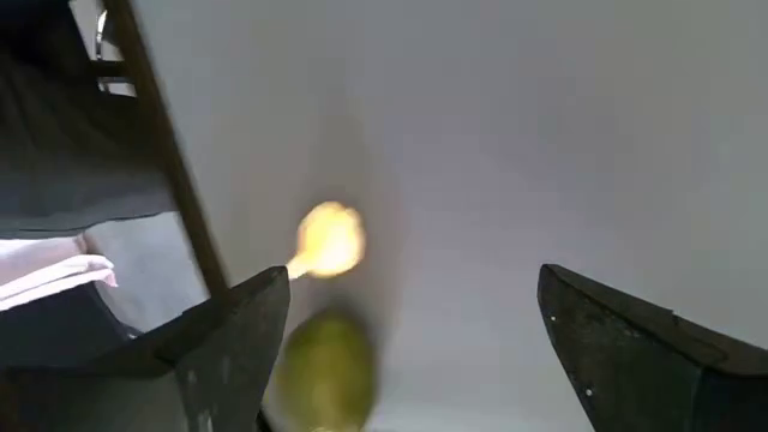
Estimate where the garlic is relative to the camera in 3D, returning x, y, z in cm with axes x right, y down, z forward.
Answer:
(-3.0, 1.2, 20.6)
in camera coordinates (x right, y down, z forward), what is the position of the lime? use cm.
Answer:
(-2.8, 8.2, 21.2)
